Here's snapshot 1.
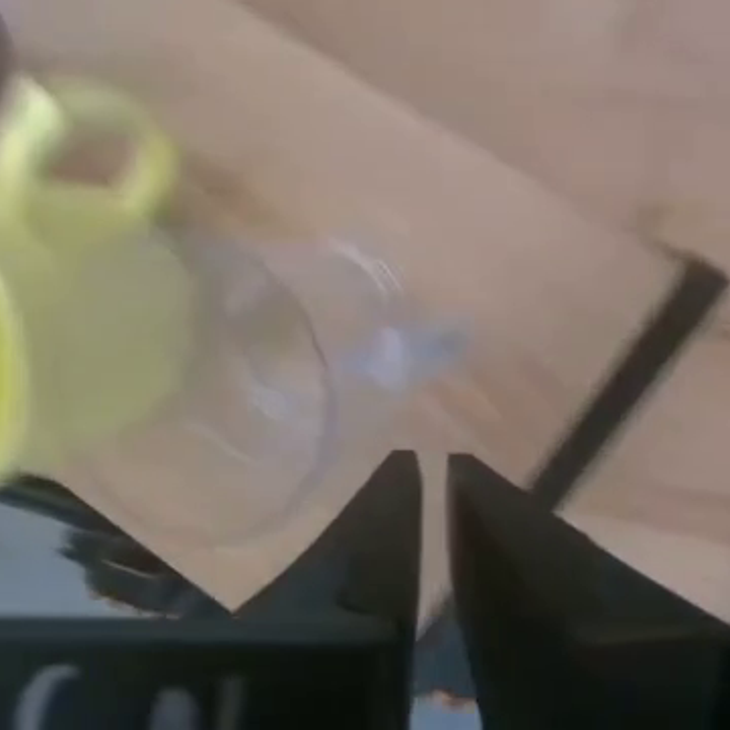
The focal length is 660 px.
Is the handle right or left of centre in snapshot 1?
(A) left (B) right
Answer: (A)
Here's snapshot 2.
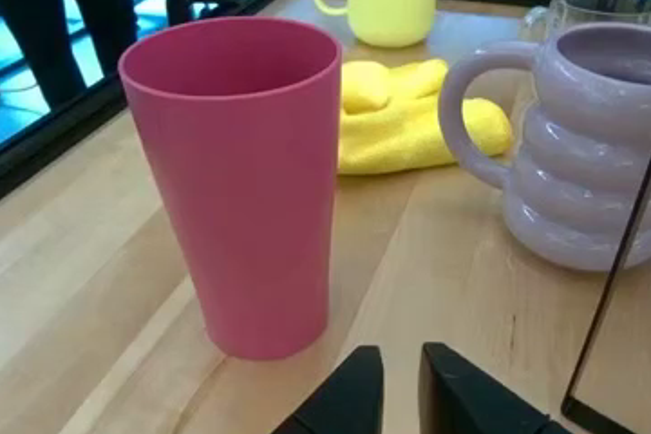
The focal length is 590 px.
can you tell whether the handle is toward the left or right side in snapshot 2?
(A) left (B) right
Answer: (B)
